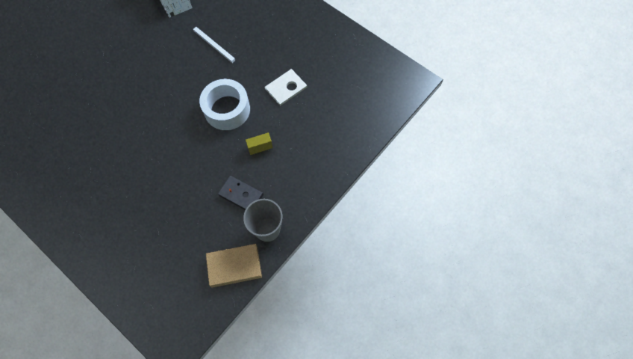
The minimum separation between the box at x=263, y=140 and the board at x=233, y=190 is 3 in.
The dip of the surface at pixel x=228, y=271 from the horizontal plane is 0°.
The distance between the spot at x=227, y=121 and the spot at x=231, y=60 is 8 in.
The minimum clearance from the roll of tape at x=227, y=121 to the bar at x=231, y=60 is 3 in.
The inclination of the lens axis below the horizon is 68°.
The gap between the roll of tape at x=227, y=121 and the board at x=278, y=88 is 2 in.
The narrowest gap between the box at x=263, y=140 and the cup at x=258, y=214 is 6 in.
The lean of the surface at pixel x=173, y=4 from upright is 0°.
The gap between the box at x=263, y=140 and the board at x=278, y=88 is 4 in.
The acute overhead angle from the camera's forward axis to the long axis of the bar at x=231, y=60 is 47°.
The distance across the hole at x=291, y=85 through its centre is 1 in.
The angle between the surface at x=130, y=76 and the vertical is 90°.
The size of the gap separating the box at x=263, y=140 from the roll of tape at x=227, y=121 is 2 in.
